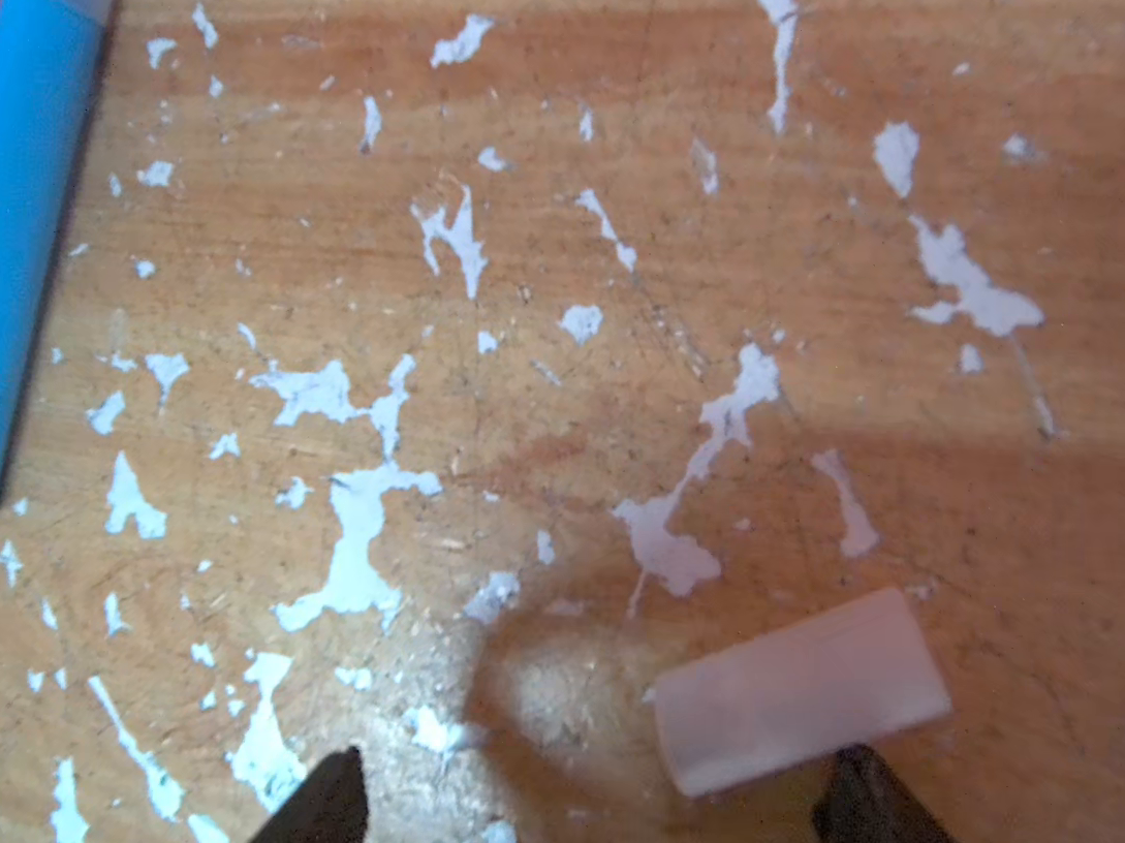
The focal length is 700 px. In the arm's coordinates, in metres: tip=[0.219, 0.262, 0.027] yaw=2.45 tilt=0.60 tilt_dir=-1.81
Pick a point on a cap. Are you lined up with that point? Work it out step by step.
Cap: at (839, 680)
Spot straight below the gripper: (615, 743)
Gap right in the picture ≈ 0.032 m
Gap up in the picture ≈ 0.011 m
Picture right, in the arm's axes = (cos(yaw), sin(yaw)) = (cos(2.45), sin(2.45)) = (-0.770, 0.638)
Picture up, in the arm's axes = (-sin(yaw), cos(yaw)) = (-0.638, -0.770)
Move = gap right × picture right + gap up × picture up = 0.032 × (-0.770, 0.638) + 0.011 × (-0.638, -0.770) = (-0.032, 0.012) m
Target = tip + move = (0.219, 0.262) + (-0.032, 0.012) = (0.187, 0.274) m
Length of the move = √((-0.032)² + 0.012²) = 0.034 m
Lined up (within 0.02 m)? 0.034 ≥ 0.02, so no
